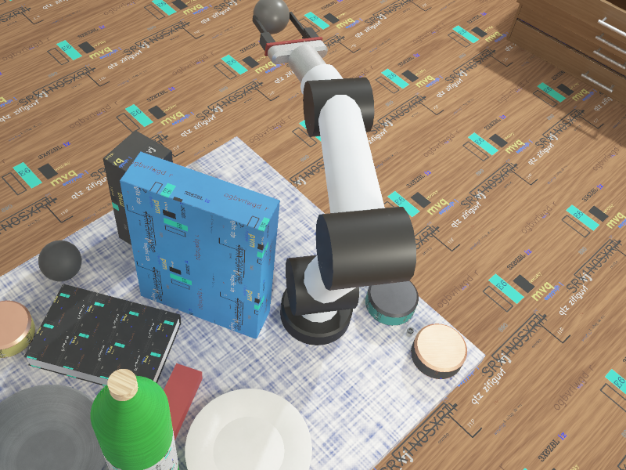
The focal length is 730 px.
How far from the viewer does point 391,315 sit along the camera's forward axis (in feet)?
3.863

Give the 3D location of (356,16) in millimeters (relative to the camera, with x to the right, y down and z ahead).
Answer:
(161, -807, 2700)

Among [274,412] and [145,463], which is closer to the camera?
[145,463]

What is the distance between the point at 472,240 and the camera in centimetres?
213.5

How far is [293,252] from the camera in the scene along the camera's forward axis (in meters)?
1.272

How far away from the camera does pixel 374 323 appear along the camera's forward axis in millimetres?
1204

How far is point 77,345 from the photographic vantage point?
1098mm

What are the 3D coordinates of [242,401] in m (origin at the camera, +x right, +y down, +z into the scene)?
(-0.106, 0.248, 1.090)

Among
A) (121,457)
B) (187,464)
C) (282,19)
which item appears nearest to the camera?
(121,457)

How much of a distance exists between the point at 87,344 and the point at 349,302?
0.401 metres

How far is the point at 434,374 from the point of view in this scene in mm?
1140

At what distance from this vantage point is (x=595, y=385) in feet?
6.211

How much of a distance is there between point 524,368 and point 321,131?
110.2cm

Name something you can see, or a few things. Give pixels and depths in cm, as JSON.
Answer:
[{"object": "box", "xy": [201, 243], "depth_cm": 100.4}, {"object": "block", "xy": [181, 393], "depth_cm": 107.5}, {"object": "ball", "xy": [59, 261], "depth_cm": 114.7}, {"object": "can", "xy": [439, 351], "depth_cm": 114.5}]

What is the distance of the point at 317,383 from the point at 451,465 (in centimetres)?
75.1

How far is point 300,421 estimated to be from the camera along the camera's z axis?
107.6 centimetres

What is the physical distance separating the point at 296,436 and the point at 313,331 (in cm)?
16.5

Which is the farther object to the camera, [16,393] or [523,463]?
[523,463]
